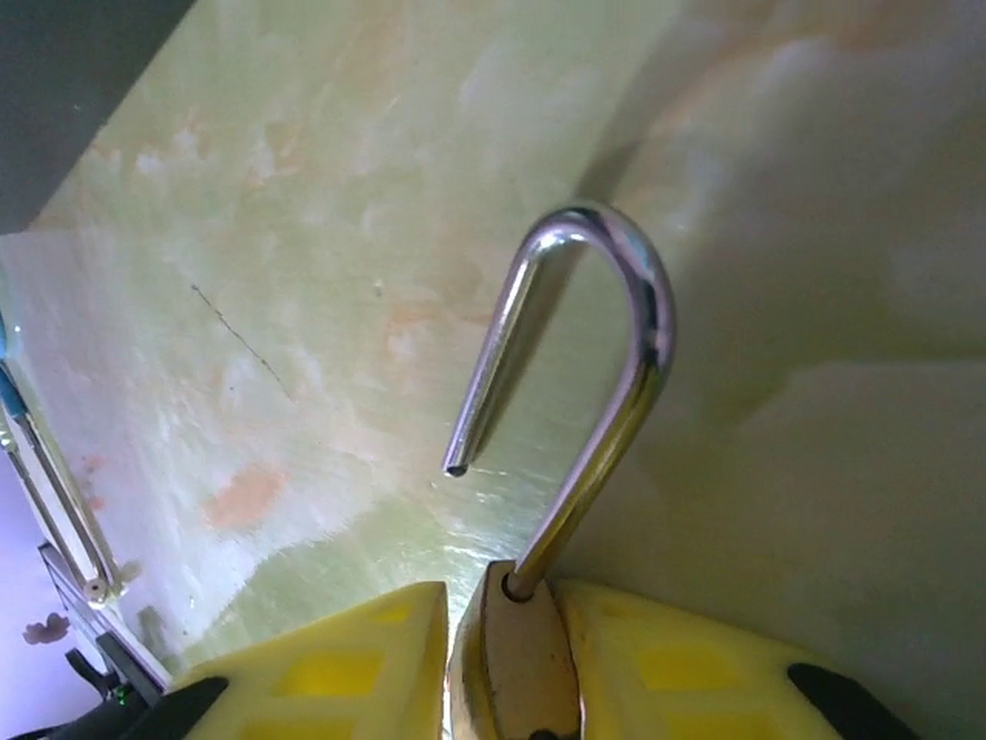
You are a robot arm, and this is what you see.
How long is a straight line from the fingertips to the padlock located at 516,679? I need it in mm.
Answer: 18 millimetres
